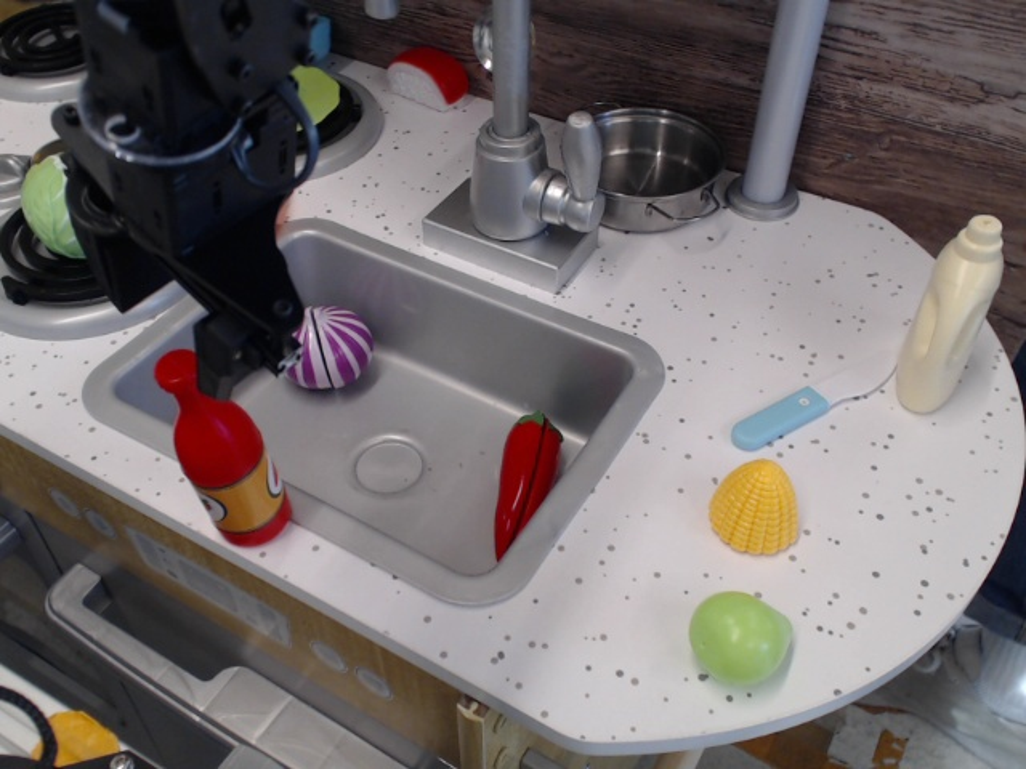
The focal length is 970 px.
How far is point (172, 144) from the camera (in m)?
0.24
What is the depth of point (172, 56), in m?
0.21
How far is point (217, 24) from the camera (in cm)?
20.7
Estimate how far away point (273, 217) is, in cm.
29.4
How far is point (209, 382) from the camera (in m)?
0.32
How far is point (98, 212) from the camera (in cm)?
30.1
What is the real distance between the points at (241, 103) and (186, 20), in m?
0.04
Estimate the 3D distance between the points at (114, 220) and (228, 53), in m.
0.11
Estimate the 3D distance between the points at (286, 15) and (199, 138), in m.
0.04
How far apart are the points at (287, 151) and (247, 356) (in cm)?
6.4
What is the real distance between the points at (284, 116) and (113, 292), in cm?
11.2
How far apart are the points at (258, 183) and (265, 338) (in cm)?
4.6
